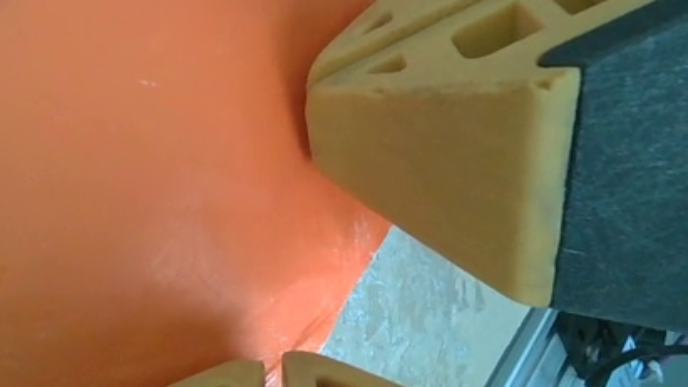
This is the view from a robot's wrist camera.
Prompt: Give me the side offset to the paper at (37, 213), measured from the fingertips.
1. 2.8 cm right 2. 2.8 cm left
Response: 2

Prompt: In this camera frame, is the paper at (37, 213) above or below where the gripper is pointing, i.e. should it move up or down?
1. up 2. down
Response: 1

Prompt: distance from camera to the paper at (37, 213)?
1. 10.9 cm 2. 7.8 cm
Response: 2

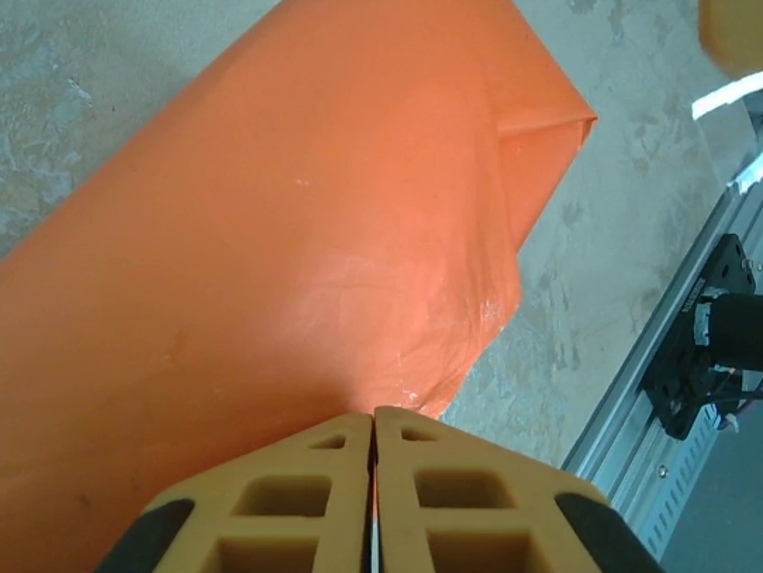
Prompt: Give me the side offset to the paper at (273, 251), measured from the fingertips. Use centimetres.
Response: 1.5 cm left.

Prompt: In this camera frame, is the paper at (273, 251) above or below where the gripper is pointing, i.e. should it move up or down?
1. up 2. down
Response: 1

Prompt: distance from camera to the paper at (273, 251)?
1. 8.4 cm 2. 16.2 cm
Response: 1

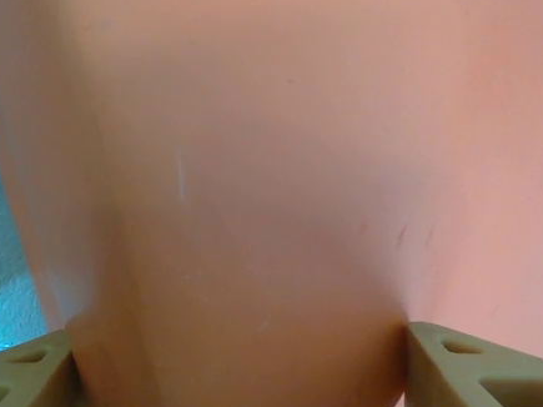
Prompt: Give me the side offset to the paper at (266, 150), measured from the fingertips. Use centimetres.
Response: 0.3 cm right.

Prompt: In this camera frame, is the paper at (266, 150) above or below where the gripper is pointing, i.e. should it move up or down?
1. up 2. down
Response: 1

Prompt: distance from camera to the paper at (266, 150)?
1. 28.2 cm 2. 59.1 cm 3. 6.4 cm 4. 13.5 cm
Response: 3

